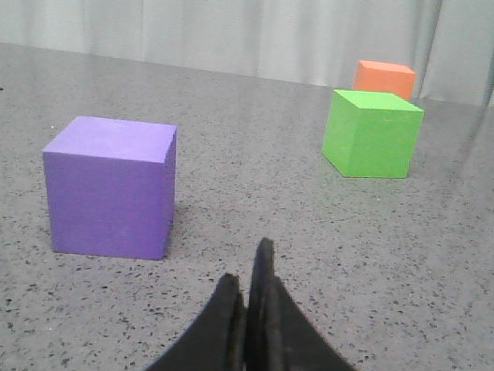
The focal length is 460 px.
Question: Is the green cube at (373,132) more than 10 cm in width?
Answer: No.

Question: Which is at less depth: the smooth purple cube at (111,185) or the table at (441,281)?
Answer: The smooth purple cube.

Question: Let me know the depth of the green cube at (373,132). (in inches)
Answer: 15 in.

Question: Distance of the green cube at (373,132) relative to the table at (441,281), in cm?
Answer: 16 cm.

